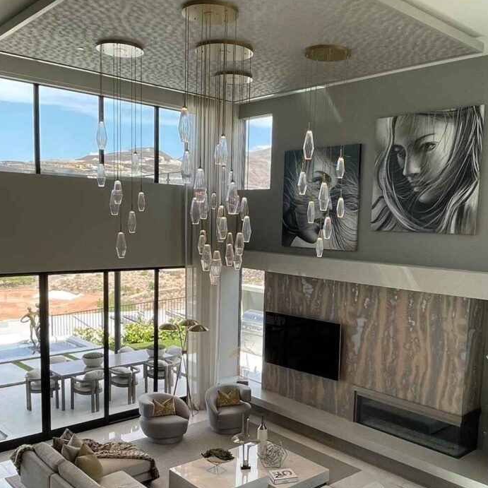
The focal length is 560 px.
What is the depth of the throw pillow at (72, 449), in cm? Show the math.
Endpoints: (72, 433), (72, 462)
True size ≈ 35.7 cm
Size in the image = 462 - 433 = 29 px
Distance from the camera = focal length × true size / size in the image = 560 × 35.7 / 29 = 689.4 cm
